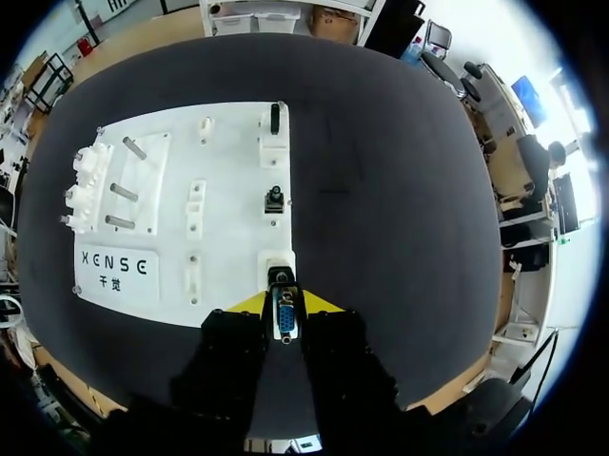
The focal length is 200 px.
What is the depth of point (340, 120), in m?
0.23
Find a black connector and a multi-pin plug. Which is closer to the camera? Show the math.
Black connector: at (275, 199), depth ≈ 17.0 cm
Multi-pin plug: at (284, 321), depth ≈ 9.3 cm
Depths: 9.3 < 17.0
Answer: multi-pin plug
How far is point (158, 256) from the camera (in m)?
0.17
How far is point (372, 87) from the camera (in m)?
0.26
